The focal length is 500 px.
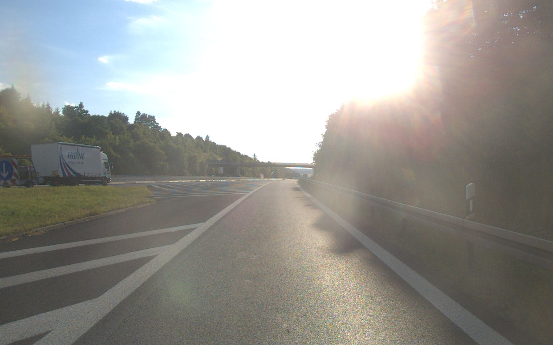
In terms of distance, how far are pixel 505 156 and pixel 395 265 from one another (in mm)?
10628

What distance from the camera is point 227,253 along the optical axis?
906 centimetres

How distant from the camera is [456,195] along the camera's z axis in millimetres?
16554

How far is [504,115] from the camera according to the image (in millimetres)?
16124

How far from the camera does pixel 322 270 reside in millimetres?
7713

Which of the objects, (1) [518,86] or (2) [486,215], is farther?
(1) [518,86]

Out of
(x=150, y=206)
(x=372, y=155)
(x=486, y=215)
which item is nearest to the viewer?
(x=486, y=215)

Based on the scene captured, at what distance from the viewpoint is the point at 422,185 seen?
21.5 metres

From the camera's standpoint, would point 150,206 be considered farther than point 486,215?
Yes

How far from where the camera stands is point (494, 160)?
718 inches

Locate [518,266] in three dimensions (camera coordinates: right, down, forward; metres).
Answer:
(3.81, 1.42, 7.88)

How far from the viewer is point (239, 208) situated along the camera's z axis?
19526 millimetres

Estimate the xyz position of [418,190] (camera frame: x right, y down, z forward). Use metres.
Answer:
(6.12, 0.75, 21.51)

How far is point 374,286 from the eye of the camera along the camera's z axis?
671 cm

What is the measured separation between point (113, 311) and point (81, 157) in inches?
1727

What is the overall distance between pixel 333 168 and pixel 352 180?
31761 mm

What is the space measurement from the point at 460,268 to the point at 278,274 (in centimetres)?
282

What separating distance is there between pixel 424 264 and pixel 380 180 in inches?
848

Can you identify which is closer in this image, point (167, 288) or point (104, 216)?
point (167, 288)

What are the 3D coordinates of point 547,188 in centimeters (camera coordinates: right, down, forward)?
(670, 38, 1235)

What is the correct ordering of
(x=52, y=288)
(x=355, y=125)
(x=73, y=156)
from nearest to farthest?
(x=52, y=288), (x=73, y=156), (x=355, y=125)

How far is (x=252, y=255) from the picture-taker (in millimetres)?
8914

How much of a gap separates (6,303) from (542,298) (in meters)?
6.04
